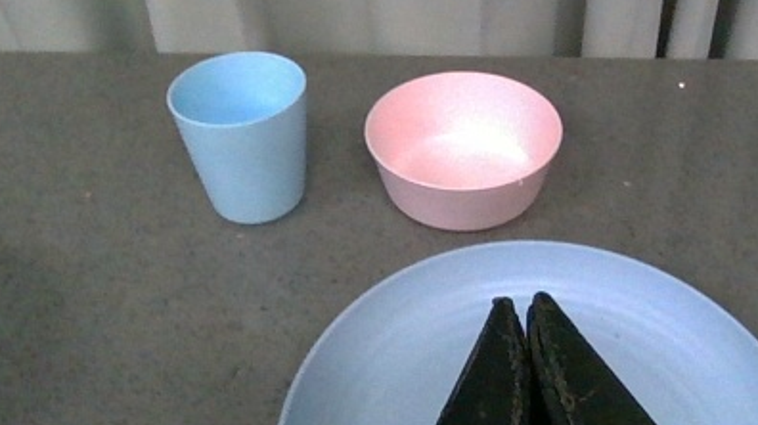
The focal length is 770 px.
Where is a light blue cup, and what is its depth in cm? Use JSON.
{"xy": [236, 106], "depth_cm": 45.8}
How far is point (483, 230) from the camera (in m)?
0.447
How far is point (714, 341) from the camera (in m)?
0.354
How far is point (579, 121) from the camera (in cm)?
54.1
